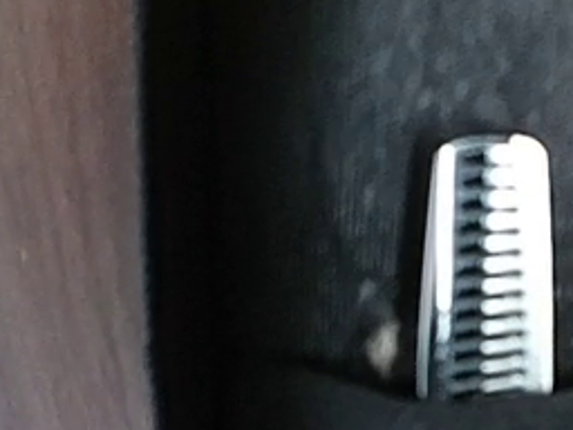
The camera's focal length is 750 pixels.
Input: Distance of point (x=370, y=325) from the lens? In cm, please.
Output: ~6.7 cm
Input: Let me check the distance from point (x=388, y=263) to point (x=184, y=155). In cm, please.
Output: ~2.3 cm
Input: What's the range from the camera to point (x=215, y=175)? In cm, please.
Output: ~7.2 cm
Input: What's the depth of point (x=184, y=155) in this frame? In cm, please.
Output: ~7.3 cm
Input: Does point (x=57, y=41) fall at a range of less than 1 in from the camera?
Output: nope
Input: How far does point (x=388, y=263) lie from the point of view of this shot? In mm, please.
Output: ~65 mm
